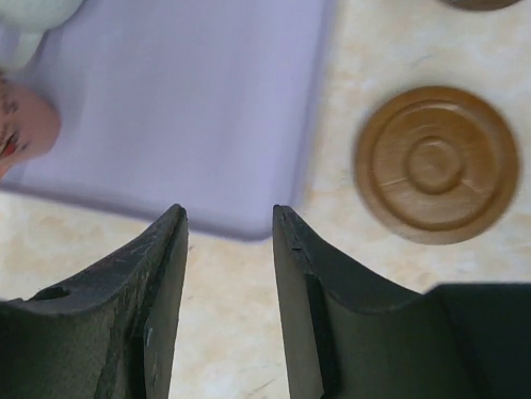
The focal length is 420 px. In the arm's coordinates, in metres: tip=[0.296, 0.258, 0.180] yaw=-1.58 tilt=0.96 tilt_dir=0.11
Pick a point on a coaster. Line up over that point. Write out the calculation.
Coaster: at (437, 159)
Spot straight below the gripper: (269, 202)
Error right in the picture ≈ 0.118 m
Error up in the picture ≈ 0.031 m
Picture right, in the arm's axes = (cos(yaw), sin(yaw)) = (cos(-1.58), sin(-1.58)) = (-0.009, -1.000)
Picture up, in the arm's axes = (-sin(yaw), cos(yaw)) = (1.000, -0.009)
Move = error right · picture right + error up · picture up = 0.118 · (-0.009, -1.000) + 0.031 · (1.000, -0.009) = (0.030, -0.118) m
Target = tip + move = (0.296, 0.258) + (0.030, -0.118) = (0.326, 0.140) m
Distance to move = √(0.030² + (-0.118)²) = 0.122 m
Already lined up (within 0.02 m)? 0.122 ≥ 0.02, so no
